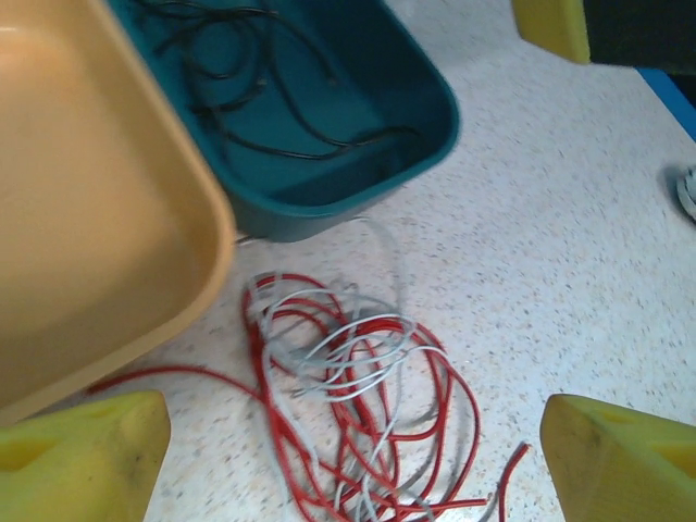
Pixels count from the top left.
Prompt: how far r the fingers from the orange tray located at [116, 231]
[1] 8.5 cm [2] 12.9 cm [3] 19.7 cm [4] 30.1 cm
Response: 3

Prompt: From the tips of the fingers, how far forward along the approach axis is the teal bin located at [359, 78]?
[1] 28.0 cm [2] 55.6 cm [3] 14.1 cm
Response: 1

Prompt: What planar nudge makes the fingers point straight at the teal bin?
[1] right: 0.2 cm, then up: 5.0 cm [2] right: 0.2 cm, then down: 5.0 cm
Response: 1

